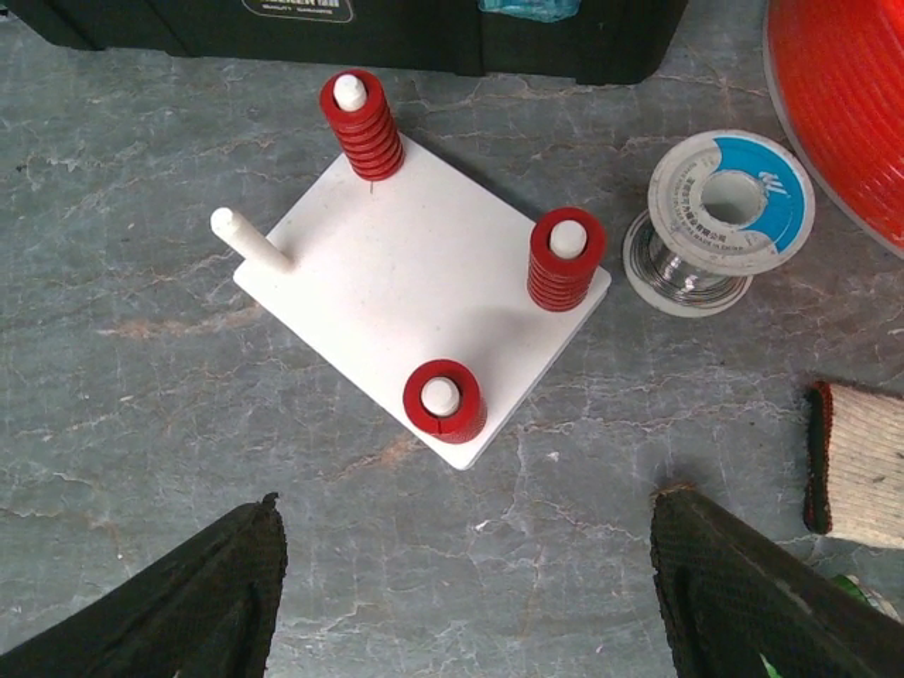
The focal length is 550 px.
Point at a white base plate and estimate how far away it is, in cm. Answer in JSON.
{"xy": [410, 276], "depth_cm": 27.9}
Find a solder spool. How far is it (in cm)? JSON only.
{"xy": [728, 212], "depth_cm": 22.4}
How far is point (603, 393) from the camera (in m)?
0.27
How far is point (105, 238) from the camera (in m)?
0.32
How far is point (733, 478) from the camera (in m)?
0.25
